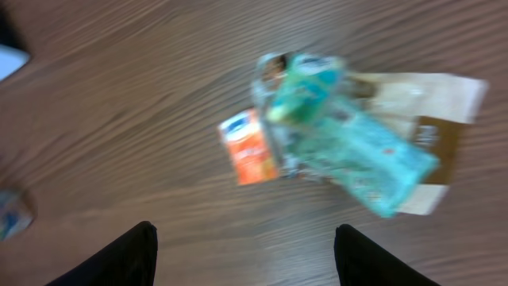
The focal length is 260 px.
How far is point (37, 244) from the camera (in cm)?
41.7
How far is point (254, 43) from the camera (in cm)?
29.4
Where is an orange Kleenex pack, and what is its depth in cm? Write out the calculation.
Location: (240, 129)
Edges: (235, 115), (260, 182)
Apparent size = √((260 − 235)² + (182 − 115)²) = 72 px
True size ≈ 7.4 cm
Depth = focal length × true size / apparent size = 260 × 7.4 / 72 = 26.7 cm
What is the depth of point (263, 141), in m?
0.259
